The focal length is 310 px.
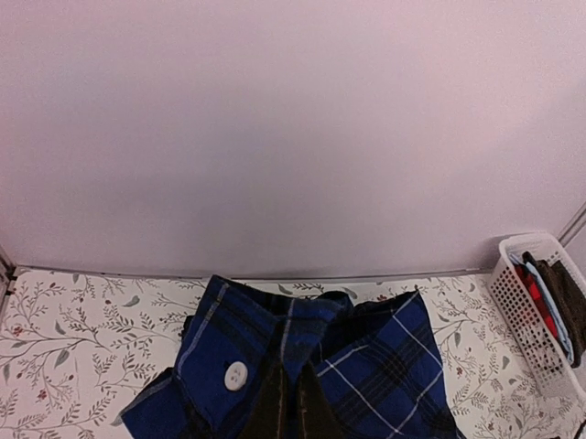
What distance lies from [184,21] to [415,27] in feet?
0.679

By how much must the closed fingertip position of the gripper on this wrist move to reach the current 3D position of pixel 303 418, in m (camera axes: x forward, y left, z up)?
(-0.032, -0.003, 0.005)

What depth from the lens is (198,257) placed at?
43.0cm

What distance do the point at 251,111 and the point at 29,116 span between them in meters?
0.241

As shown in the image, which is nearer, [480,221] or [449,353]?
[449,353]

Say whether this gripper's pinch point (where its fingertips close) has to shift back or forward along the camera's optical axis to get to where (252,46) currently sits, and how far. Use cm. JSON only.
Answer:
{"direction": "forward", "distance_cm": 14.8}

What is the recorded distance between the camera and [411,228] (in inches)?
17.84

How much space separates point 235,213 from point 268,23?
22.5cm

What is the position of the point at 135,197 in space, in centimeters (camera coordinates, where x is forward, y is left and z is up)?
(33.9, 18.3, 2.2)

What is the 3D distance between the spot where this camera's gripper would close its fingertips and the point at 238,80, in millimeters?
248

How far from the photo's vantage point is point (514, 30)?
0.781ft

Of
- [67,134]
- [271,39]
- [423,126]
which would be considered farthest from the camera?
[423,126]

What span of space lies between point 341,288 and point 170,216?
28.7 cm

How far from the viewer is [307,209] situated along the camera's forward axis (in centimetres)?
39.2

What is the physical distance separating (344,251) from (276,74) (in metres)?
0.289

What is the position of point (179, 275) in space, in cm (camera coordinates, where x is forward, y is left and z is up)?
(45.7, 17.2, -9.4)

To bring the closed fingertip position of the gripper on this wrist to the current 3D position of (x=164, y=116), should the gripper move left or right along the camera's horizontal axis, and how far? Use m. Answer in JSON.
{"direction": "left", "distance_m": 0.122}

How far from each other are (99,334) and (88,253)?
0.399ft

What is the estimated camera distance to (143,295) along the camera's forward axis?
408mm

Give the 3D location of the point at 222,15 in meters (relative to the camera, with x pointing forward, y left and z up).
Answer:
(0.217, 0.055, 0.165)

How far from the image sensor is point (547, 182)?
16.87 inches

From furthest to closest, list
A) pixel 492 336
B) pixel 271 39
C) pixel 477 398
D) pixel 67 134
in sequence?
pixel 492 336 > pixel 477 398 > pixel 67 134 > pixel 271 39

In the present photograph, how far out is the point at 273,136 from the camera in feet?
1.022

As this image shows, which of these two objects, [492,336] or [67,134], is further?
[492,336]

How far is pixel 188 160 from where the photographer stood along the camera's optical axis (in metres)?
0.316

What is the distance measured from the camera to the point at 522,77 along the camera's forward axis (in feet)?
0.920
